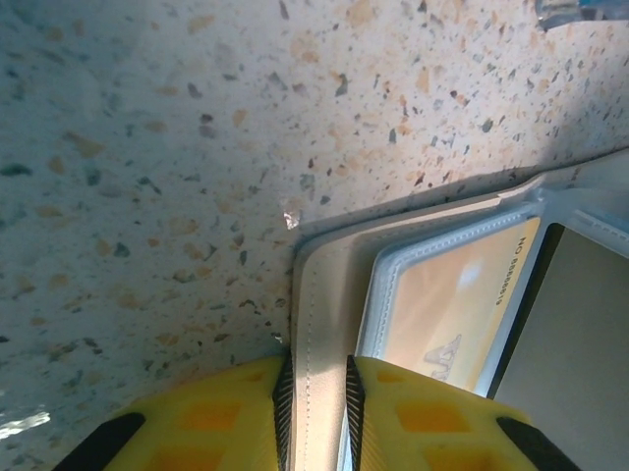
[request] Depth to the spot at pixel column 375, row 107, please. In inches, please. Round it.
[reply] Around 3 in.
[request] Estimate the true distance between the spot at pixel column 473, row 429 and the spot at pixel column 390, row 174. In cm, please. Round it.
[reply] The distance is about 5 cm.
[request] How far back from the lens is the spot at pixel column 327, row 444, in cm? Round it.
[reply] 12 cm.
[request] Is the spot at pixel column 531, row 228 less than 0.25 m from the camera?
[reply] yes
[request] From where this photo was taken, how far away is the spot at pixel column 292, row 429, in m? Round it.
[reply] The camera is 0.10 m from the spot at pixel column 292, row 429.
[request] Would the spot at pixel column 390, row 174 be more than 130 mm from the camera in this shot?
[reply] no
